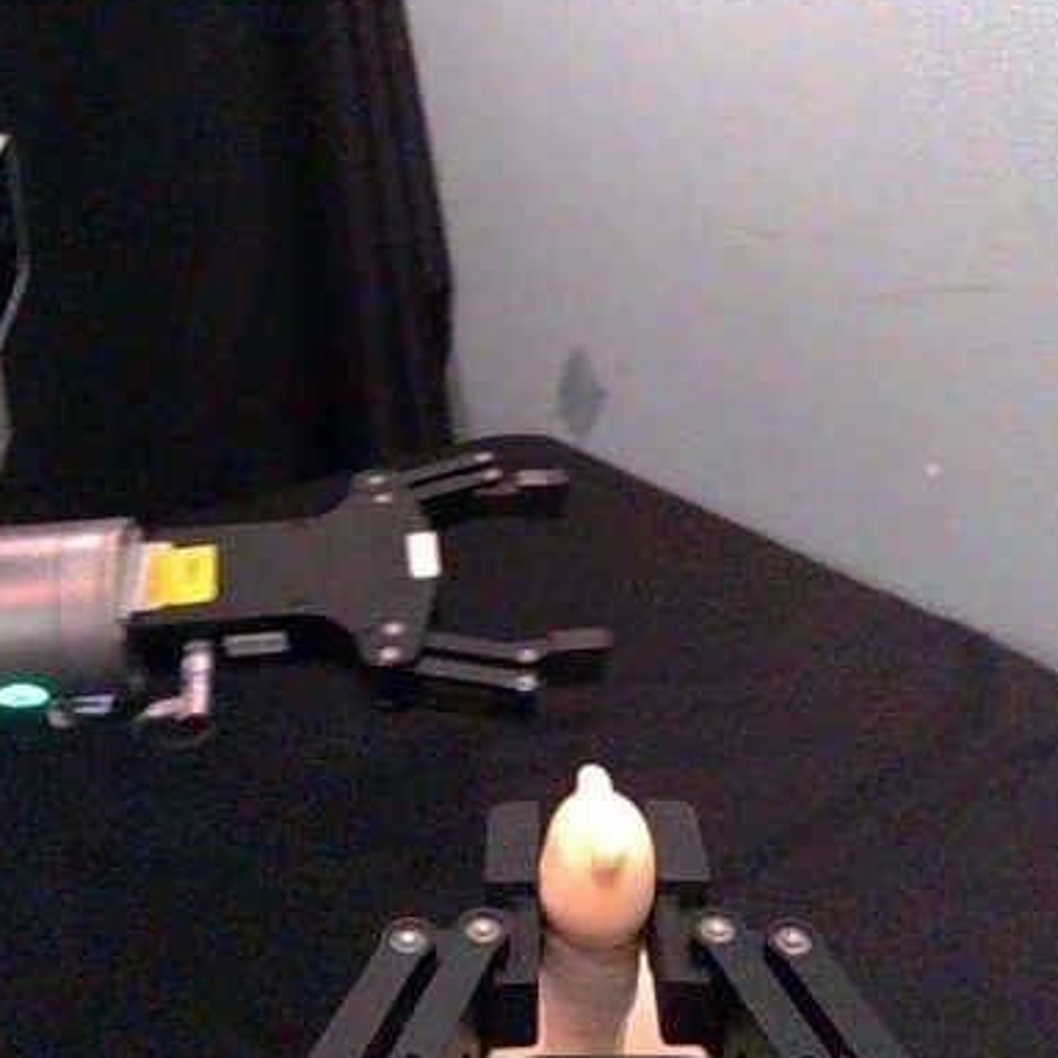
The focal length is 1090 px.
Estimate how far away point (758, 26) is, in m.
0.56
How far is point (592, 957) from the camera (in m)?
0.14
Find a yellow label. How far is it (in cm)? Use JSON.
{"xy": [175, 573], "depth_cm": 34.7}
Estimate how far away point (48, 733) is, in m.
0.54
